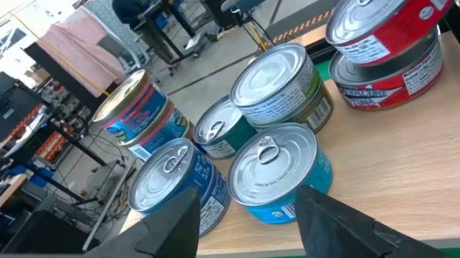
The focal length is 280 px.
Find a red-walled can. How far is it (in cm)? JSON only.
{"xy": [382, 18], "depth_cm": 18.7}
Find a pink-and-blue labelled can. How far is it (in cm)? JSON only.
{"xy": [130, 109], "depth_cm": 31.0}
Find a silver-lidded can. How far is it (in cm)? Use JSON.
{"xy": [223, 130], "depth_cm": 31.6}
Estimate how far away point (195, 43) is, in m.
4.30
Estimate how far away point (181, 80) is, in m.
4.09
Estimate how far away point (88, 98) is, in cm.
425.8
